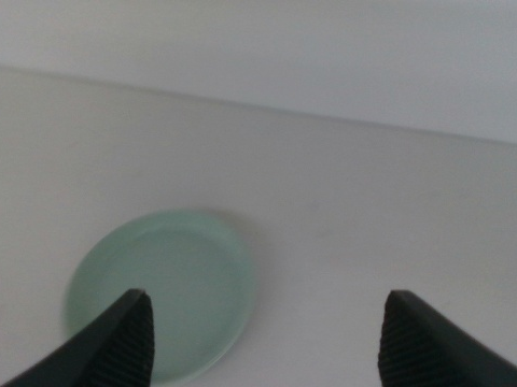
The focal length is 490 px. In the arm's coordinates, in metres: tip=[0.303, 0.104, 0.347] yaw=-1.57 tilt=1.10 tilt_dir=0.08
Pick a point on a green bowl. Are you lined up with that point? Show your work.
Green bowl: at (163, 290)
Where the gripper would land if lowered vertically: below the image
Offset right in the image ≈ -0.139 m
Offset up in the image ≈ 0.211 m
Image right, in the arm's axes = (cos(yaw), sin(yaw)) = (cos(-1.57), sin(-1.57)) = (0.001, -1.000)
Image up, in the arm's axes = (-sin(yaw), cos(yaw)) = (1.000, 0.001)
Move = offset right × image right + offset up × image up = -0.139 × (0.001, -1.000) + 0.211 × (1.000, 0.001) = (0.211, 0.139) m
Target = tip + move = (0.303, 0.104) + (0.211, 0.139) = (0.514, 0.243) m
Length of the move = √(0.211² + 0.139²) = 0.253 m
Lined up (within 0.02 m)? 0.253 ≥ 0.02, so no
